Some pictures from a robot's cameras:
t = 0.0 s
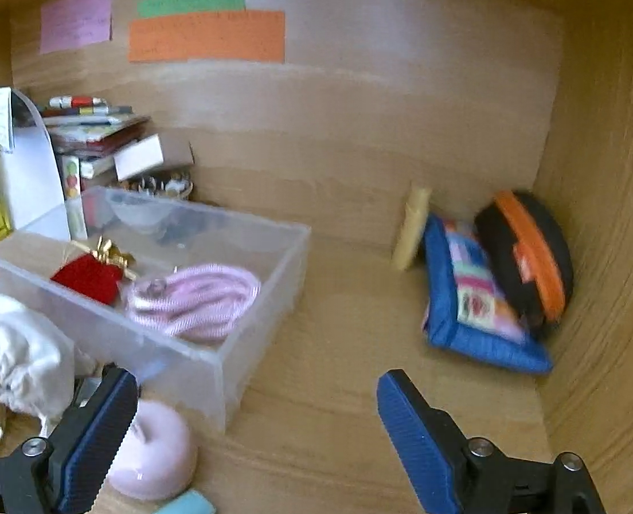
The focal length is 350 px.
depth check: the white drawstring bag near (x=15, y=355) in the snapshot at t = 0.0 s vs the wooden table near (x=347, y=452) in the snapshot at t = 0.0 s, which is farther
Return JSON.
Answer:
{"answer": "wooden table"}
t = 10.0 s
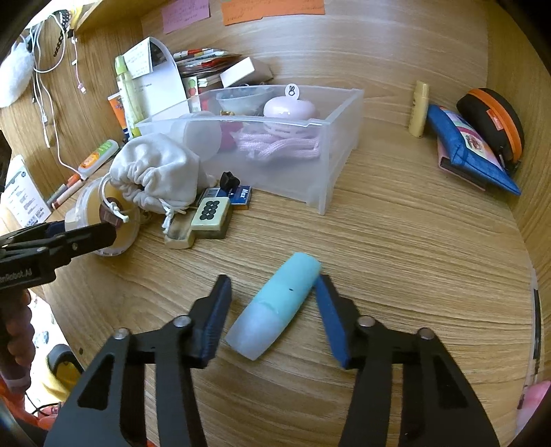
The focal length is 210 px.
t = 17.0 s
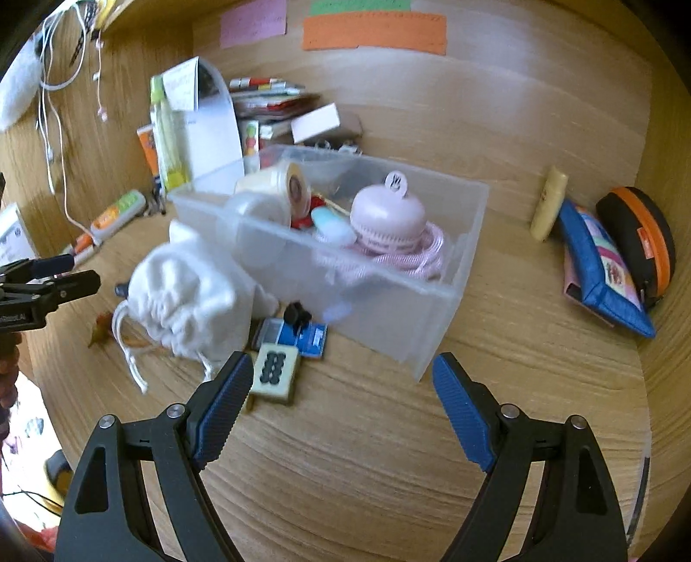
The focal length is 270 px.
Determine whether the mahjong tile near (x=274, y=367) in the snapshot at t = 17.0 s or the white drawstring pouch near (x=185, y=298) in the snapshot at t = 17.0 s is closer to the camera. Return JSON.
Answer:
{"answer": "white drawstring pouch"}
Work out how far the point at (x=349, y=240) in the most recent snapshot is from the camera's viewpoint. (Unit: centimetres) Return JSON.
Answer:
{"answer_cm": 19.6}
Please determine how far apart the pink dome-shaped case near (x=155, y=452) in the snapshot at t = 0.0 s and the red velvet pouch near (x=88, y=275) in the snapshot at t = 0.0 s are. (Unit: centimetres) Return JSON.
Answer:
{"answer_cm": 20.9}
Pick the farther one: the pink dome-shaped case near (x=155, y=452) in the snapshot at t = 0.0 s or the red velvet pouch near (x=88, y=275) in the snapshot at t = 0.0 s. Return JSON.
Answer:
{"answer": "red velvet pouch"}
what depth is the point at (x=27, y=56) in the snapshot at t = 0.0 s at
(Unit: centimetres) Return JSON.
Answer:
{"answer_cm": 35.7}
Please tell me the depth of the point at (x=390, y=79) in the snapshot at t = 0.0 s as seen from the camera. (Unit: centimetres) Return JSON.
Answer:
{"answer_cm": 35.2}
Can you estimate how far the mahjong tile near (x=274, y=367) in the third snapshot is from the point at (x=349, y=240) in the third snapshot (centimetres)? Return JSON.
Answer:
{"answer_cm": 10.5}
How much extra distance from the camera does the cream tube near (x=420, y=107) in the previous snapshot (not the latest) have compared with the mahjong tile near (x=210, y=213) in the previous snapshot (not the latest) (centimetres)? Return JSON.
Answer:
{"answer_cm": 7.7}
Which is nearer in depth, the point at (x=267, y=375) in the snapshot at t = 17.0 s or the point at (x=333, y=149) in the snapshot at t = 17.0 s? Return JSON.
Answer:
{"answer": "point at (x=267, y=375) in the snapshot at t = 17.0 s"}
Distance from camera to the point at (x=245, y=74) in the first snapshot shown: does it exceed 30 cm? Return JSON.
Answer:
{"answer": true}
